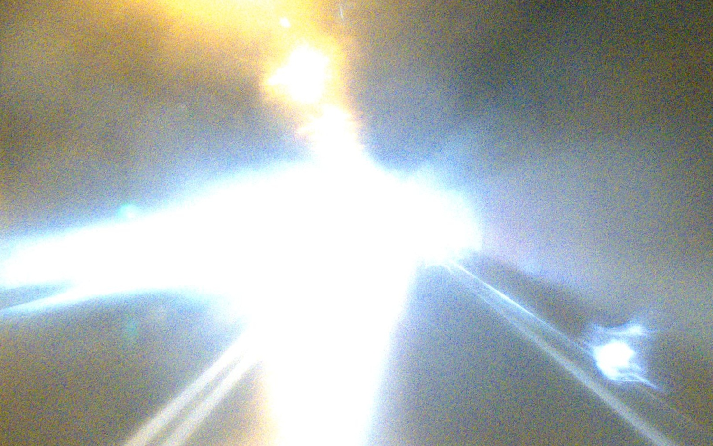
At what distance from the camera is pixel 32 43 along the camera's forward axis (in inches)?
545

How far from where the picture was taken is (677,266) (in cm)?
931

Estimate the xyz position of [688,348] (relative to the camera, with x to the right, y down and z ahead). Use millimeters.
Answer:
(3573, 1292, 8065)

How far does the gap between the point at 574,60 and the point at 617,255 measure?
11.5ft

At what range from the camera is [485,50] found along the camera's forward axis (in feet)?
55.8

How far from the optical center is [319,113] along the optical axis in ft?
85.6

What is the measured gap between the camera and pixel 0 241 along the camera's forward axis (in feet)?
45.4

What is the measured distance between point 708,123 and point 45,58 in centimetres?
1155

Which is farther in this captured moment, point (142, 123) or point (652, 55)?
point (142, 123)

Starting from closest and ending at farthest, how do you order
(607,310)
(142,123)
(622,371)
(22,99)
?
1. (622,371)
2. (607,310)
3. (22,99)
4. (142,123)

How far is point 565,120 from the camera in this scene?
15043 millimetres

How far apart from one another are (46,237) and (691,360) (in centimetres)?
1260

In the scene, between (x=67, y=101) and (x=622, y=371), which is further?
(x=67, y=101)

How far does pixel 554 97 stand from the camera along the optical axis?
1515 cm

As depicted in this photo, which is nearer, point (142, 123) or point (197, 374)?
point (197, 374)

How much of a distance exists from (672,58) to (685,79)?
0.46 meters

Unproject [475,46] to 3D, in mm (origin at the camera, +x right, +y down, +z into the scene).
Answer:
(2636, -3729, 16863)

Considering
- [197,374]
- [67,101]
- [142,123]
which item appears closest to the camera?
[197,374]

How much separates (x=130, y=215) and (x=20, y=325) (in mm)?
10895

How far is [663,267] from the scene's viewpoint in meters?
9.70

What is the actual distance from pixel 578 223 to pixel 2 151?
34.2 feet

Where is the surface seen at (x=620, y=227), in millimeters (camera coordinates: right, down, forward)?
(4040, 65, 11524)

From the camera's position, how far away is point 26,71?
14.2 m
